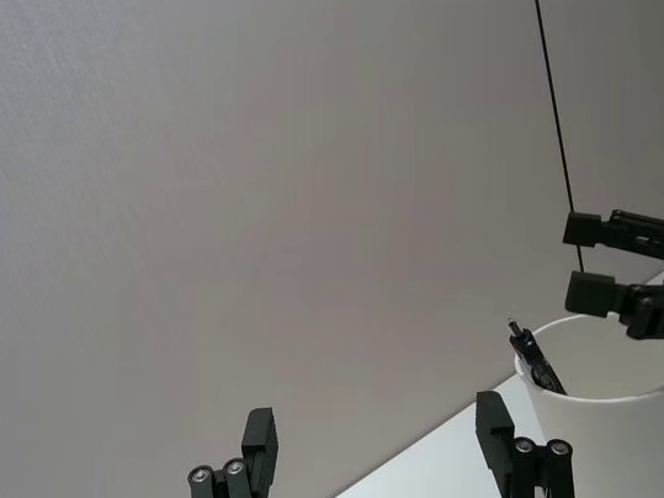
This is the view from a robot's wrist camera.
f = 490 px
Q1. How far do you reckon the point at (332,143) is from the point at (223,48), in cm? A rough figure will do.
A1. roughly 9 centimetres

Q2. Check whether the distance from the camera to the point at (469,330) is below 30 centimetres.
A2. Nope.

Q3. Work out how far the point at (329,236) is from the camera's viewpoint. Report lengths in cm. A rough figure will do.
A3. The depth is 36 centimetres.

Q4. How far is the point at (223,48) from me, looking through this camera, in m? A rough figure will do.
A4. Somewhere near 0.31 metres.

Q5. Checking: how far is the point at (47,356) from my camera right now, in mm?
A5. I'd estimate 286 millimetres.

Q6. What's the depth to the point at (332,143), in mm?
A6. It's 350 millimetres away.

